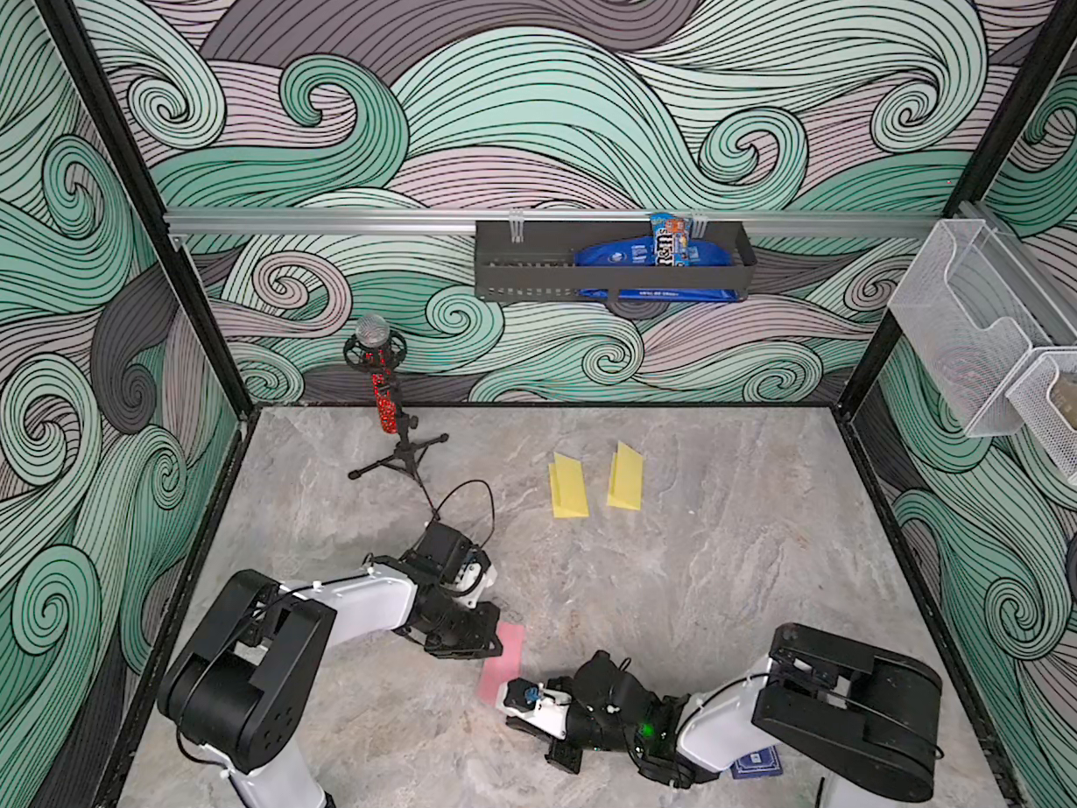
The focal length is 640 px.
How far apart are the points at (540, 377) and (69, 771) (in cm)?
92.1
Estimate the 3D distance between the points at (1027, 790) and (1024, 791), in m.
0.005
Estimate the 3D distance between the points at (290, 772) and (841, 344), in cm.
111.5
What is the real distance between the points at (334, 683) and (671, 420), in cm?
74.6
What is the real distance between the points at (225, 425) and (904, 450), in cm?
124.4
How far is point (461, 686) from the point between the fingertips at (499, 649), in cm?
7.5
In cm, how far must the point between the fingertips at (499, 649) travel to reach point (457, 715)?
10.7
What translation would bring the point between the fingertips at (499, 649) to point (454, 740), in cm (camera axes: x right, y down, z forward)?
-5.8, 9.9, -7.1
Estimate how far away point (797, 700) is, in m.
0.491
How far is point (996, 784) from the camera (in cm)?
80.3
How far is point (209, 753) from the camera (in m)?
0.508
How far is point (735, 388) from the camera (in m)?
1.255
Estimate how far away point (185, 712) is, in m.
0.472
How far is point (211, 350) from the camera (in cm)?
115.0
